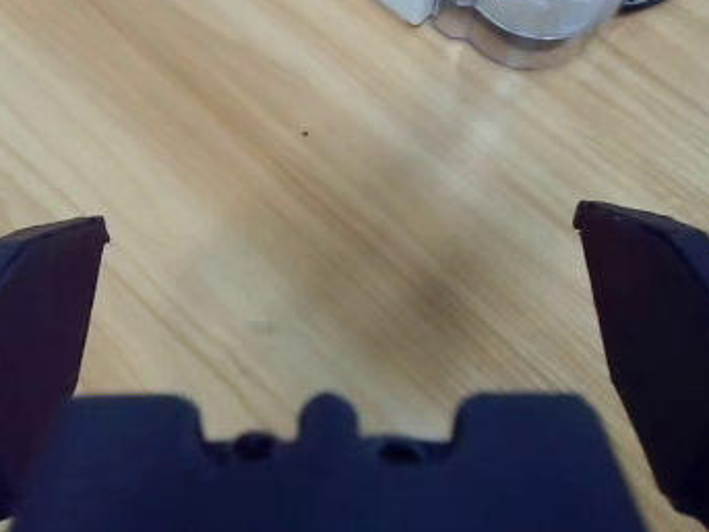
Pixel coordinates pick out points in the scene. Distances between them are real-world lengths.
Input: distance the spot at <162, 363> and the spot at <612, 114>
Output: Roughly 22.9 cm
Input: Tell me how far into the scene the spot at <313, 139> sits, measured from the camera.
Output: Roughly 28.3 cm
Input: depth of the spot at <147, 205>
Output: Roughly 27.7 cm
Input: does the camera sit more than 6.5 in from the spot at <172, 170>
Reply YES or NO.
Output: YES
